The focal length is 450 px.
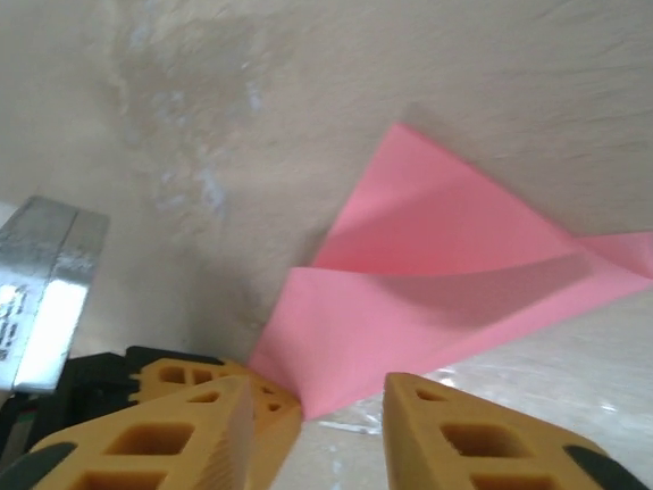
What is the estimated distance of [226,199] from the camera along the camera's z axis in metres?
0.18

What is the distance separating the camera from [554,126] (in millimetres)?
121

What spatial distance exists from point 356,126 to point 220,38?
0.06 meters

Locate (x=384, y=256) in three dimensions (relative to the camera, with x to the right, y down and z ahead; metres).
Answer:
(0.020, 0.004, 0.152)

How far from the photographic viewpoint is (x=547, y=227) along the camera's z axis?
127mm

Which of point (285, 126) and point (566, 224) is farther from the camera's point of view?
point (285, 126)

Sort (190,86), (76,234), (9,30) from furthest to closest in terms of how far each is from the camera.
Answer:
(9,30)
(190,86)
(76,234)

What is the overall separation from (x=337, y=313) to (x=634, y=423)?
9.4 centimetres

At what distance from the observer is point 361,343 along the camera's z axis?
16.2cm

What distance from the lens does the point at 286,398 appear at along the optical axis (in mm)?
180

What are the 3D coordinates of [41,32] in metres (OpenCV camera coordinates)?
(-0.139, -0.103, 0.210)

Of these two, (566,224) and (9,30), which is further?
(9,30)

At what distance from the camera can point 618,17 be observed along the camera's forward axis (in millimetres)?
109

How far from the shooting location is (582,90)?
116mm

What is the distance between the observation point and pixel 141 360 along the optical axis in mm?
169

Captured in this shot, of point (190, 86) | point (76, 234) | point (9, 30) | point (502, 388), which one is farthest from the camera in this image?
point (9, 30)

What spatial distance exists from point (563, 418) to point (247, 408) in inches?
4.08

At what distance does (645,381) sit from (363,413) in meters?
0.09

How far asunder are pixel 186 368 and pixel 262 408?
0.03 metres

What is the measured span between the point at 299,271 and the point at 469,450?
104 mm

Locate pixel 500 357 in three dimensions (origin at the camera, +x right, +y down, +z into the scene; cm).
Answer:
(5.5, 3.5, 14.2)

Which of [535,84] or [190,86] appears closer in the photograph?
[535,84]

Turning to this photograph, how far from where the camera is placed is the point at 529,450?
6.4 centimetres
